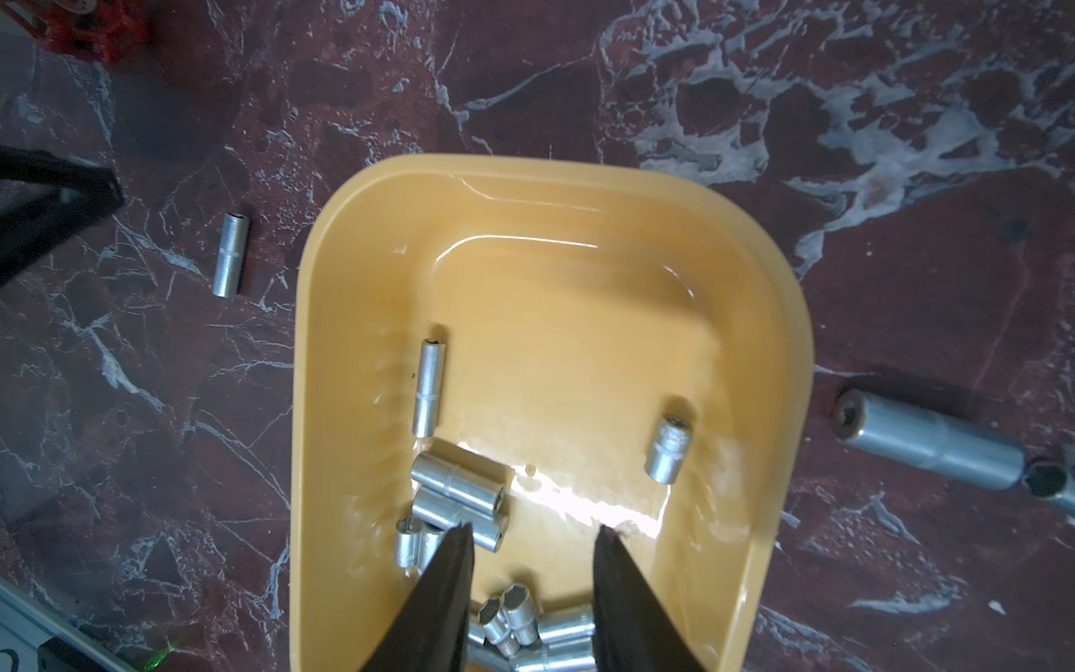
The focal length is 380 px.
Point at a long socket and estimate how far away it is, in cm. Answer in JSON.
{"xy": [931, 444], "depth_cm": 13.0}
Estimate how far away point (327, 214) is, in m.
0.131
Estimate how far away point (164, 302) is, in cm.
25.5
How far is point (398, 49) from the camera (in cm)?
18.5
